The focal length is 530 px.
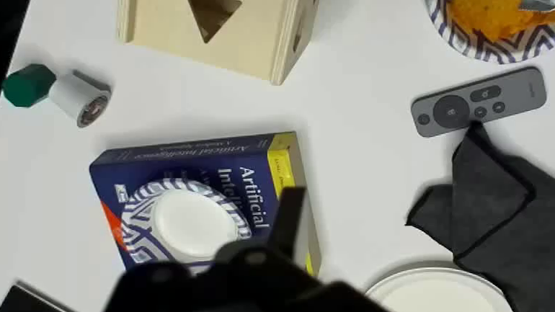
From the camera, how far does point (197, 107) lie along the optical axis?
24.59 inches

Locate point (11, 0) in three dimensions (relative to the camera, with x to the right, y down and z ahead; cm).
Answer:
(-72.5, -43.1, 156.0)

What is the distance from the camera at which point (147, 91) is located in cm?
62.9

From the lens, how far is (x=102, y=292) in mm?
803

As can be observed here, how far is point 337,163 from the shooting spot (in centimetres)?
61.7

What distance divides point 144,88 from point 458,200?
1.242ft

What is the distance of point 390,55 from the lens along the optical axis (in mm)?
543

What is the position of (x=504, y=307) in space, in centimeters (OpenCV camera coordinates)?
(28.5, 19.1, 63.9)

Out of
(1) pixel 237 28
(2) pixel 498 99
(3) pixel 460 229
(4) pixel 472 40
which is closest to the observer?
(1) pixel 237 28

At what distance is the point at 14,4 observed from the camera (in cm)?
156.3

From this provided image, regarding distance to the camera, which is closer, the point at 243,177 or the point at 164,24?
the point at 164,24

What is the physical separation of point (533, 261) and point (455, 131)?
187 mm

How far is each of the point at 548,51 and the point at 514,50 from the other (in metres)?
0.05

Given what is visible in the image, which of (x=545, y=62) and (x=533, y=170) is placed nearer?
(x=545, y=62)

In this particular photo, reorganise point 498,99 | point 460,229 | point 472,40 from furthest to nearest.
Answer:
1. point 460,229
2. point 498,99
3. point 472,40

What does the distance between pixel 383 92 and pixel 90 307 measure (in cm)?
54.7

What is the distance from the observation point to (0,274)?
2.721 ft

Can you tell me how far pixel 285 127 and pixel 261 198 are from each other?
0.09m

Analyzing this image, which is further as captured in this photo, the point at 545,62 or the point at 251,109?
the point at 251,109

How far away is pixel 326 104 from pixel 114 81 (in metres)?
0.24

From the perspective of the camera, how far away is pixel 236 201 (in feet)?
2.02

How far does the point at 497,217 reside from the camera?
564mm

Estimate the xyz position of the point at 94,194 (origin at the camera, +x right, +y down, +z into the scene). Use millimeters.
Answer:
(-232, 49, 719)
